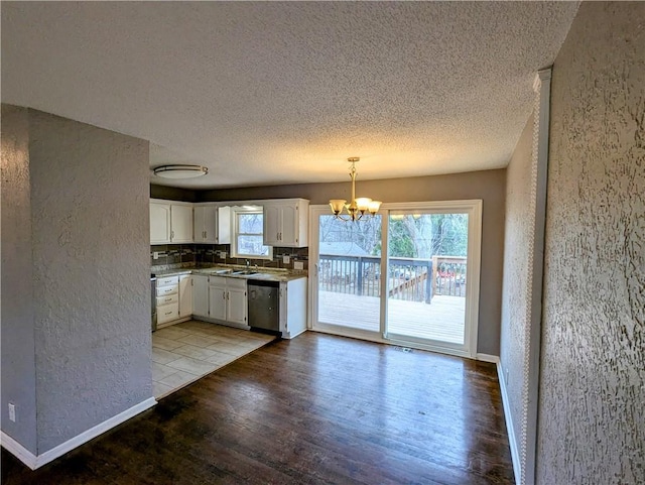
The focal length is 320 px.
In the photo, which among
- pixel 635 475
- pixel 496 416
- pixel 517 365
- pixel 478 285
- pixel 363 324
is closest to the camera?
pixel 635 475

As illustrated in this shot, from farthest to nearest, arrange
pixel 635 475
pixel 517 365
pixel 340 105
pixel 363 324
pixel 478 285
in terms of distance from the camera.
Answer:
pixel 363 324 > pixel 478 285 > pixel 517 365 > pixel 340 105 > pixel 635 475

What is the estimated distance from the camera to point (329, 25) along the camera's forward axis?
1.19 metres

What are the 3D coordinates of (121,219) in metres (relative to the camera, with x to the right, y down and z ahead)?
(-1.59, -0.18, 2.53)

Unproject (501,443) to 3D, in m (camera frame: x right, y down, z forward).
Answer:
(1.35, 1.51, 2.41)

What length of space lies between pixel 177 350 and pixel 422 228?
3604 mm

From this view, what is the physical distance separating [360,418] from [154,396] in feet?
6.26

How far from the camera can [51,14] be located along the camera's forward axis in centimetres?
114

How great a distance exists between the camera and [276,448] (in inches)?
91.7

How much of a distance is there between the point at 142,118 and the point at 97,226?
2.87ft

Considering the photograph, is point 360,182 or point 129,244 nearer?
point 129,244

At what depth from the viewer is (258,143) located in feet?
9.02

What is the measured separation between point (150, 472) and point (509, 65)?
3.11 meters

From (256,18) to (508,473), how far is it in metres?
2.91

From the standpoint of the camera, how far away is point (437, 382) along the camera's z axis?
131 inches

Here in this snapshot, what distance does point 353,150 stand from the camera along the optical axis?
2926 mm

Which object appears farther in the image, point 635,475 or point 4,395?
point 4,395

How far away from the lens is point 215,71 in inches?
60.0

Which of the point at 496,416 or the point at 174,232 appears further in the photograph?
the point at 174,232

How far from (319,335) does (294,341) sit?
0.45 meters

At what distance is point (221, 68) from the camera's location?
150 cm

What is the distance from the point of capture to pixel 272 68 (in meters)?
1.50

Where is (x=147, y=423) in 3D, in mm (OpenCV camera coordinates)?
(-1422, 1476, 2596)
